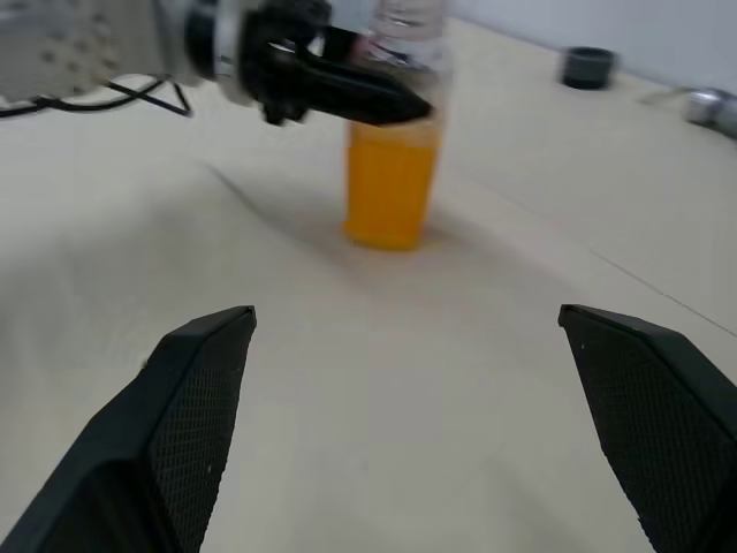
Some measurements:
Is the dark cap near 587,66 small enough across to fit a 3 cm opening? (yes/no)
No
Between the bottle near 387,224 and the dark cap near 587,66, how far is it (cm)?
43 cm
